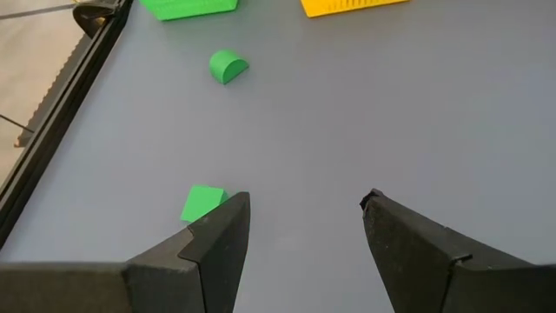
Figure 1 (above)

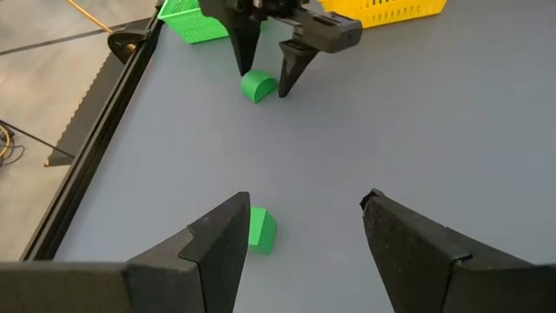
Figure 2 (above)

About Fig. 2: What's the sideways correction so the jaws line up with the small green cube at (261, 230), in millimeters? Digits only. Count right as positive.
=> -25
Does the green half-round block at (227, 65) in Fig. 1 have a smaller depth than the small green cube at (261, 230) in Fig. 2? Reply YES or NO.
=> NO
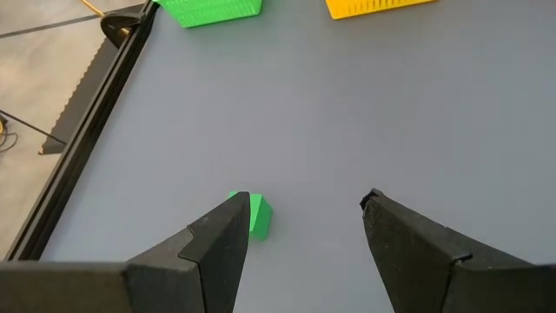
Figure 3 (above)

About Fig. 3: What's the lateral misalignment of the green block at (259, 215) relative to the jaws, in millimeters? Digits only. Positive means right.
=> -27
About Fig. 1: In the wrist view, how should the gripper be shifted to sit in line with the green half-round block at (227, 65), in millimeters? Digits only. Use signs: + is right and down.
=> [-70, -47]
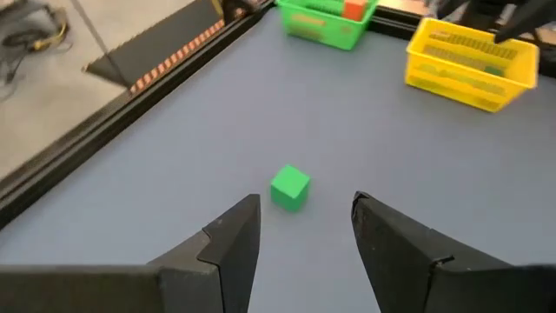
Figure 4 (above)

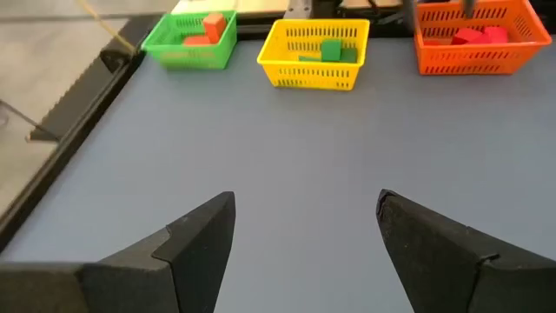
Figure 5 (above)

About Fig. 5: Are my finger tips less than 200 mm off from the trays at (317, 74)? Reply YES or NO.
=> NO
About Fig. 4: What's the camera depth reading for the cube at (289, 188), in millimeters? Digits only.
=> 270
